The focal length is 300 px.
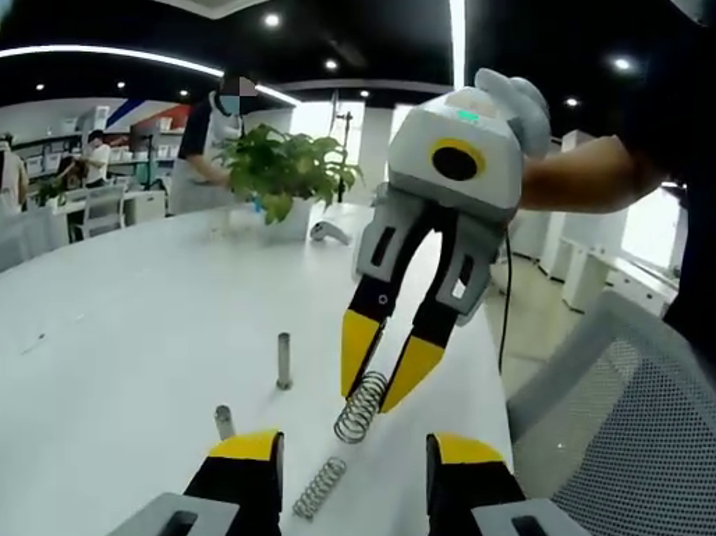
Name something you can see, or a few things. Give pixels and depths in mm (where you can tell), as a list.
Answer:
- short metal pin (282, 359): 252 mm
- grey mesh chair (633, 469)

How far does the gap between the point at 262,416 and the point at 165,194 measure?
3382 millimetres

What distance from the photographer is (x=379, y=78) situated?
14.277ft

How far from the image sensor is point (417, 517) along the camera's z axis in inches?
5.54

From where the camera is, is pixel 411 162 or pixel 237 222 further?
pixel 237 222

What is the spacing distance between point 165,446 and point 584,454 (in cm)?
34.7

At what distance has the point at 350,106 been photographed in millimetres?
4972

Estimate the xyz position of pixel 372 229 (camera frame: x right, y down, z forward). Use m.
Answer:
(0.009, -0.023, 0.173)

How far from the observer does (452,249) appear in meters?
0.165

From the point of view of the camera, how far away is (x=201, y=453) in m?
0.167

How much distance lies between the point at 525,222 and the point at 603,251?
196.8 cm

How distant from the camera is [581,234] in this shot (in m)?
3.668

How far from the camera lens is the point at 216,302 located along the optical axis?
1.336 feet

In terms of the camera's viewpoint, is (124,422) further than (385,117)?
No

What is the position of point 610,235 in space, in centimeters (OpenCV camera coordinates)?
(375.5, -60.5, 318.2)

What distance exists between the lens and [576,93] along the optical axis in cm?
275.9

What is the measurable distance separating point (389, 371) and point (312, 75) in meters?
5.531

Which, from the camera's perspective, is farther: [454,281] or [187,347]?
[187,347]
